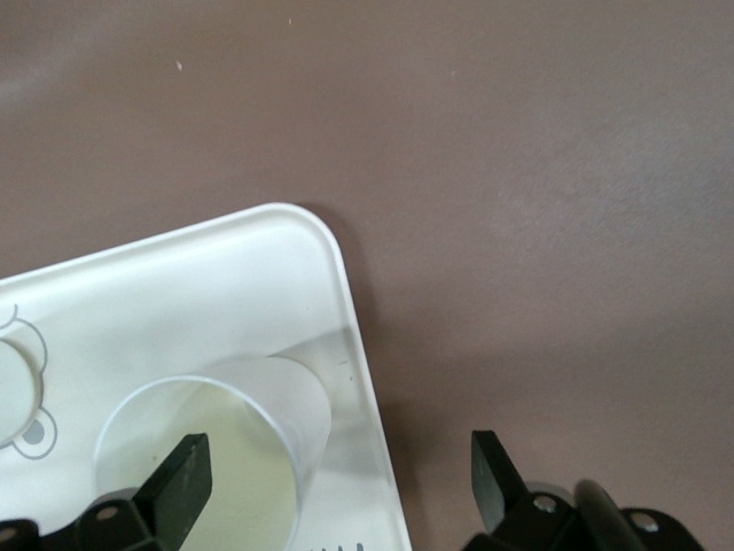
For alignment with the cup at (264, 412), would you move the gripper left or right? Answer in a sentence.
To bring the tool in line with the cup at (264, 412), nudge it left.
